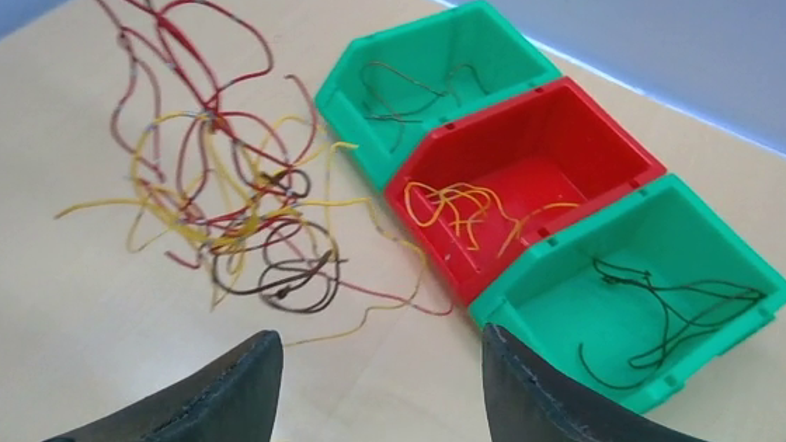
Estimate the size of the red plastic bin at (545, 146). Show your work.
True size ≈ 18.0 cm
Opposite edges: (417, 240), (605, 114)
Apparent size = √((605 − 417)² + (240 − 114)²) = 226 px
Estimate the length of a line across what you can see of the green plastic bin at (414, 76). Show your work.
True size ≈ 18.3 cm
Opposite edges: (337, 134), (510, 24)
Apparent size = √((510 − 337)² + (134 − 24)²) = 205 px
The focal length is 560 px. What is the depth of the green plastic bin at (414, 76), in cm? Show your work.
Depth = focal length × true size ÷ apparent size = 560 × 18.3 ÷ 205 = 50.0 cm
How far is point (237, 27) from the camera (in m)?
0.59
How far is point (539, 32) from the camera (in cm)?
60.6
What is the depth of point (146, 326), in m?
0.40
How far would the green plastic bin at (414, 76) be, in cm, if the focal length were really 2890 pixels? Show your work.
Depth = focal length × true size ÷ apparent size = 2890 × 18.3 ÷ 205 = 258.0 cm
